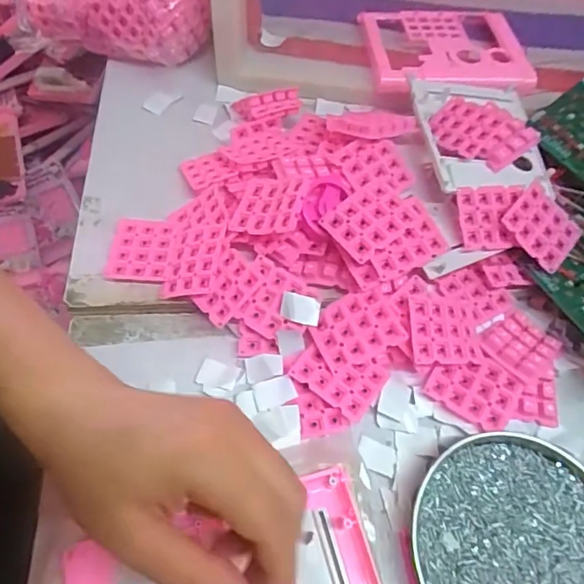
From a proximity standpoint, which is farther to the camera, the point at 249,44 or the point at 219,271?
the point at 249,44

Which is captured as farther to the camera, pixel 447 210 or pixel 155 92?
pixel 155 92

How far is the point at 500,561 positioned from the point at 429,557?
0.045m

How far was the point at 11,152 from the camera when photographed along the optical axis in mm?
810

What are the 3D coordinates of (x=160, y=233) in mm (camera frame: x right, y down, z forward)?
(-109, -49, 404)

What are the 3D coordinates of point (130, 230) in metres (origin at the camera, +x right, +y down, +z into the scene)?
(-0.135, -0.051, 0.404)

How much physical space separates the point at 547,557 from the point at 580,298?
0.184 meters

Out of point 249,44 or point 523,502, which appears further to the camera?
point 249,44

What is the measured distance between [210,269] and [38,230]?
2.098 feet

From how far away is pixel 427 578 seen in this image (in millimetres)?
302

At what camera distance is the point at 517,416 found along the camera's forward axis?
0.361m

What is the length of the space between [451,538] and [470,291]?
0.595ft

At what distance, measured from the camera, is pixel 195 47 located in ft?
1.710

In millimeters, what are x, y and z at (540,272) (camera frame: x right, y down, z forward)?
(197, -15, 392)

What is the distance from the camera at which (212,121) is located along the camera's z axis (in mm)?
495

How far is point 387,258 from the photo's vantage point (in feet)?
1.186

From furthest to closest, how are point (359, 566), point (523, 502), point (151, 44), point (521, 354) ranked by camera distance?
point (151, 44), point (521, 354), point (523, 502), point (359, 566)

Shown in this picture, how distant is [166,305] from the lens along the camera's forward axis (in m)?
0.385

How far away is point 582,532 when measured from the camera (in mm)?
315

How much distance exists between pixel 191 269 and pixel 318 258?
0.327 ft

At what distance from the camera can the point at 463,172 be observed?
411mm

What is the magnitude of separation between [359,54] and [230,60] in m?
0.139

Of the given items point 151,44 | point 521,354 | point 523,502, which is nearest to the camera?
point 523,502
